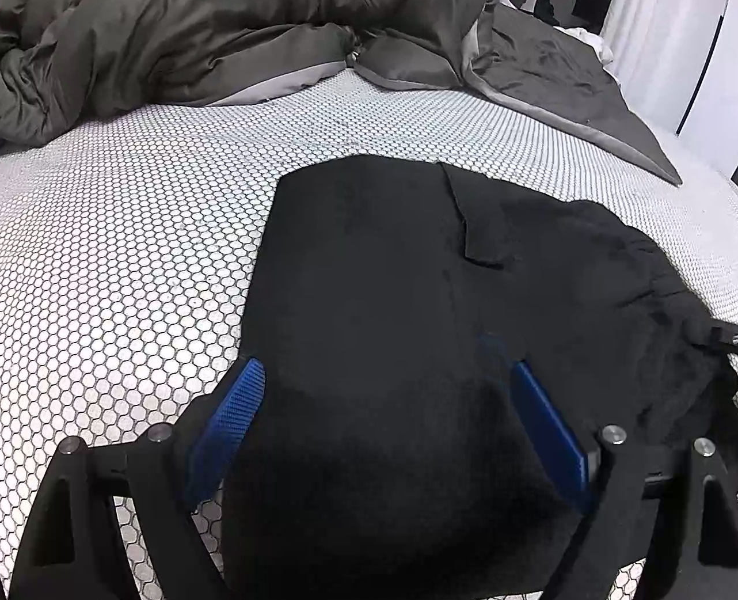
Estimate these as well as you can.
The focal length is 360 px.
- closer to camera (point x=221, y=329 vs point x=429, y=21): Point x=221, y=329.
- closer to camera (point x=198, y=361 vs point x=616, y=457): Point x=616, y=457.
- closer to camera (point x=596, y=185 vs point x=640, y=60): Point x=596, y=185.
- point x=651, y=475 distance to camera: 5.0 cm.
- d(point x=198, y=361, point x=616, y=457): 19.3 cm.
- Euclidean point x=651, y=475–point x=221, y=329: 21.0 cm.
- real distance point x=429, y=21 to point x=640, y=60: 202.3 cm.
